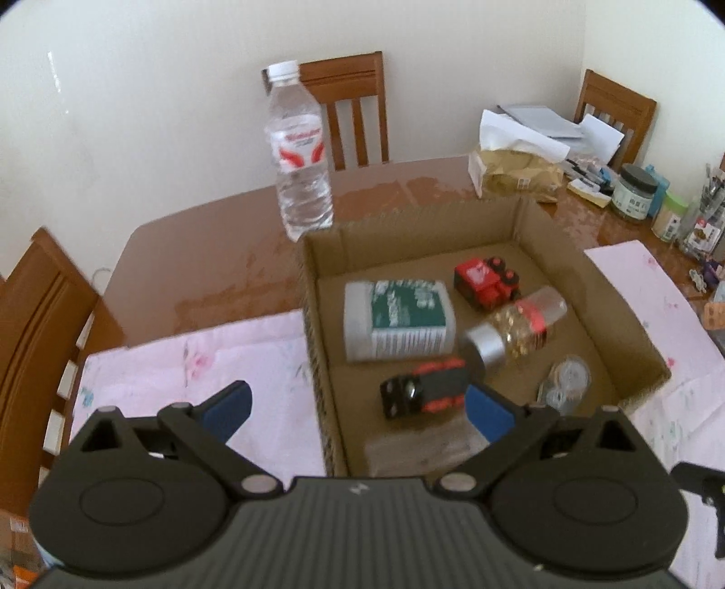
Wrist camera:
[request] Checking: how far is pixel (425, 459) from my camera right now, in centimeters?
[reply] about 18 centimeters
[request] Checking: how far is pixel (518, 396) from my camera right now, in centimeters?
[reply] about 24 centimeters
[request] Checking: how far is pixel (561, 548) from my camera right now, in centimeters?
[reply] about 4 centimeters
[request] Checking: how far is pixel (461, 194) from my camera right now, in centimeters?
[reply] about 47 centimeters
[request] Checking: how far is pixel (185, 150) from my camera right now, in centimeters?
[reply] about 99 centimeters
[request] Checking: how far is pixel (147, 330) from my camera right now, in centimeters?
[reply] about 35 centimeters
